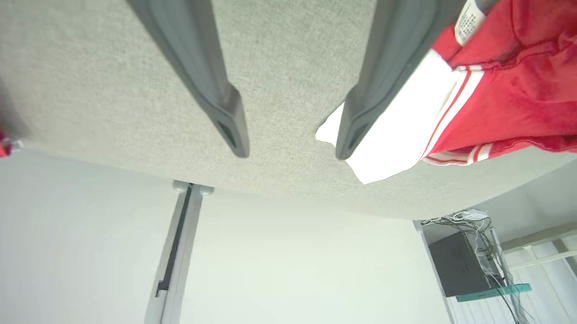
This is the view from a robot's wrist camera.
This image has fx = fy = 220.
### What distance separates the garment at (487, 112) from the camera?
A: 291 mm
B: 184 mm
B

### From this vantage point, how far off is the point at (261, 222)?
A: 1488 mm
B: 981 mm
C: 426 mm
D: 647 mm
D

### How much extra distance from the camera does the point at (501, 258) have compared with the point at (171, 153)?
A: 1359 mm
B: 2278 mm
A

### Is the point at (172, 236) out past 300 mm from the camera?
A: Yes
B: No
A

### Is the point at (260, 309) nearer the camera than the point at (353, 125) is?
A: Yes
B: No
B

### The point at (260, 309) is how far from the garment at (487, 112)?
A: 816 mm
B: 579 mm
B

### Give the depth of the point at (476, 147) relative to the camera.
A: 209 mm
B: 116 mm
A

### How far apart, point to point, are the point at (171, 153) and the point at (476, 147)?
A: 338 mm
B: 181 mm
A

